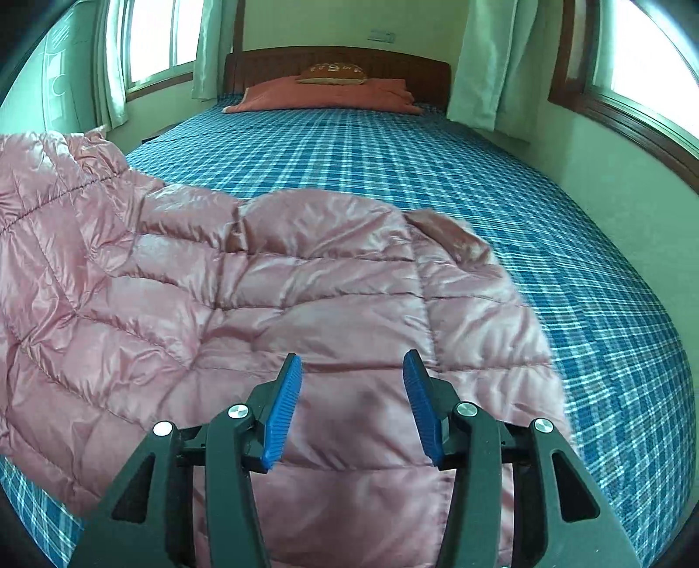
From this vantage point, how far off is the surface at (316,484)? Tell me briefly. 0.105 meters from the camera.
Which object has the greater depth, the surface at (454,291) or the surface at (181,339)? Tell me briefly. the surface at (454,291)
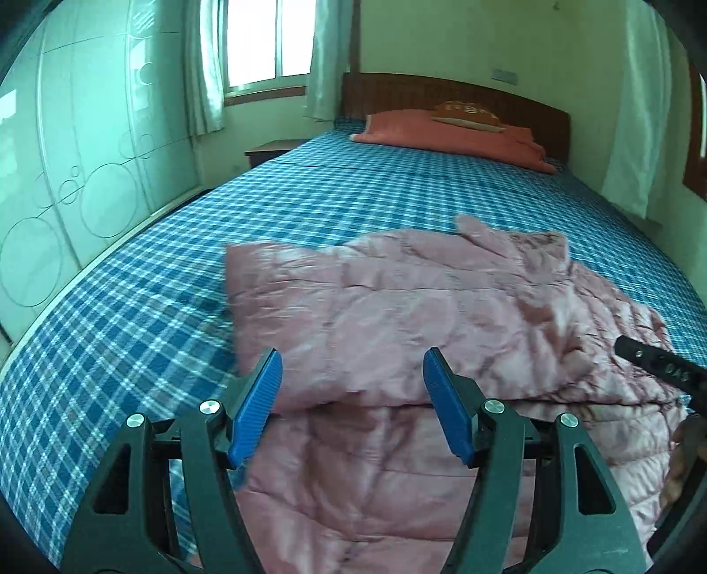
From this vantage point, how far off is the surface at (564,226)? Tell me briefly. 0.478 meters from the camera.
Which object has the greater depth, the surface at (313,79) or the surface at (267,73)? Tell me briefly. the surface at (267,73)
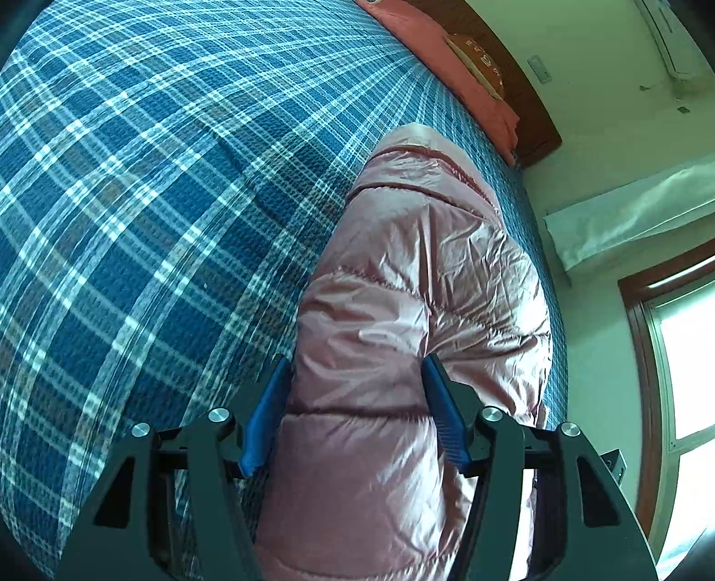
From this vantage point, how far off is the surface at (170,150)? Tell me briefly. 0.110 meters from the camera.
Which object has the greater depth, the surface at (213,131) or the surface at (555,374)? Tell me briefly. the surface at (555,374)
